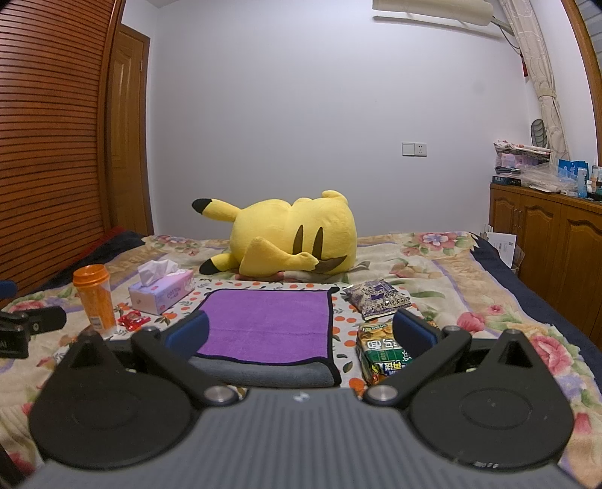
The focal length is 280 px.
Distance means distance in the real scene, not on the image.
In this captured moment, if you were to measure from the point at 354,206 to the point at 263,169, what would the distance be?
66.9 cm

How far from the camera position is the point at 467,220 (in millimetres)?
1736

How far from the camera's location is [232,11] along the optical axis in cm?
153.6

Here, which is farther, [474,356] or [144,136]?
[144,136]

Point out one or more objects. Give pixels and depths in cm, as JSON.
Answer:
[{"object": "green snack bag", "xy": [380, 354], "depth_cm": 36.3}, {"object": "towel", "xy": [263, 327], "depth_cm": 51.2}]

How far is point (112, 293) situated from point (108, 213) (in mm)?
527

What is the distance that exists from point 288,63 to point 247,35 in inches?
16.45

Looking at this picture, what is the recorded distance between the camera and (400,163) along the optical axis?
1.715 m

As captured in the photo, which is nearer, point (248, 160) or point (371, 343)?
point (371, 343)

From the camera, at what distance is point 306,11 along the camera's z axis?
1.491 m

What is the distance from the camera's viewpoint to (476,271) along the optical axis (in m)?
0.764

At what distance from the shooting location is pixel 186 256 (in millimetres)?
1027

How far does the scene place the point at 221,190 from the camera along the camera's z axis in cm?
193.1

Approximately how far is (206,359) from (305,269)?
1.396 feet

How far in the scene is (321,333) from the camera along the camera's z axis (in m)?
0.486

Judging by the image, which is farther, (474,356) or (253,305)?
(253,305)

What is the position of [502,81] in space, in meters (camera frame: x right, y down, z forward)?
(1.493, -1.229, 1.398)

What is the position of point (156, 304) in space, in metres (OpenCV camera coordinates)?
(-0.319, 0.127, 0.541)
